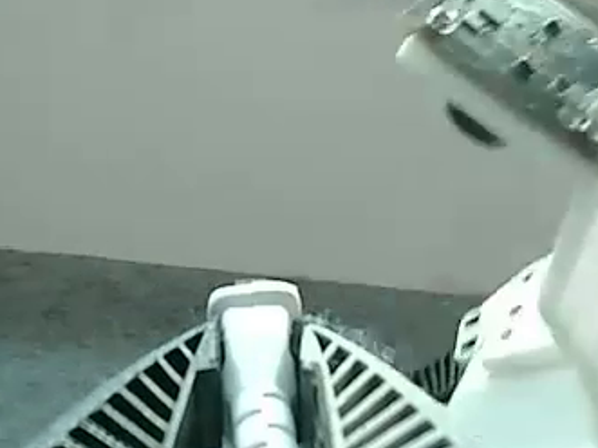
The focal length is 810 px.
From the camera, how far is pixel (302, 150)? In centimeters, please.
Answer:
53.5
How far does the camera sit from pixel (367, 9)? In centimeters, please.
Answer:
51.4
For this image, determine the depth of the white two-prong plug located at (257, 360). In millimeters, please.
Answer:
126
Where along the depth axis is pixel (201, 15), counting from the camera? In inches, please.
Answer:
18.4
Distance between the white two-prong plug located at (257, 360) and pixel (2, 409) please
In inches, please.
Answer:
9.8
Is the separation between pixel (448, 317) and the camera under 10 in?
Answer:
No
